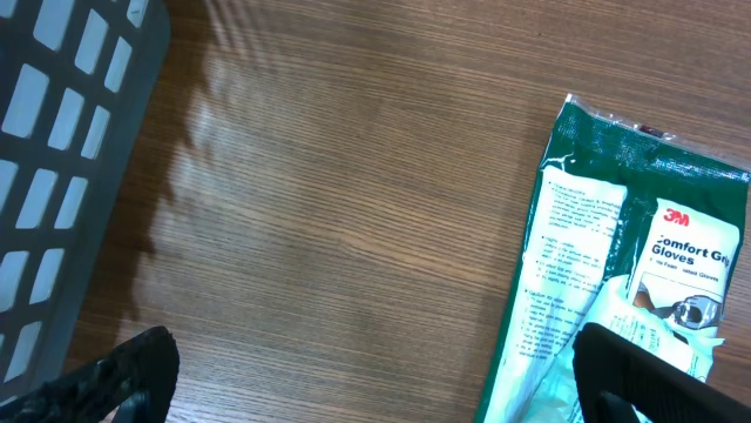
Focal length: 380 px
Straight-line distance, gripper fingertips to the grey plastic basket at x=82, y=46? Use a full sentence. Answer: The grey plastic basket sits 18.1 cm from the gripper's fingertips.
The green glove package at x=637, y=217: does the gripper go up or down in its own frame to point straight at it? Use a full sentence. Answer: To aim directly at the green glove package at x=637, y=217, the end effector must shift, in its own frame, down.
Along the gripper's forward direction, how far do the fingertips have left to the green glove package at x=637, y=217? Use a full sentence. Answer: The approach-axis offset between the TCP and the green glove package is 13.6 cm.
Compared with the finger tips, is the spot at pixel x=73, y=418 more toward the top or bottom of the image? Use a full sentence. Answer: The spot at pixel x=73, y=418 is closer to the bottom edge than the finger tips.
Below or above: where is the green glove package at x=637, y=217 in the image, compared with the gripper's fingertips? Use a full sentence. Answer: The green glove package at x=637, y=217 appears above the gripper's fingertips in the image.
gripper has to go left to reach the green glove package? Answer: No
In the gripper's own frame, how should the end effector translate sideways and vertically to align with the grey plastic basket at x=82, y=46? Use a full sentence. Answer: The alignment correction needed for the grey plastic basket at x=82, y=46 in the gripper's own frame is 12.8 cm left and 6.5 cm up.
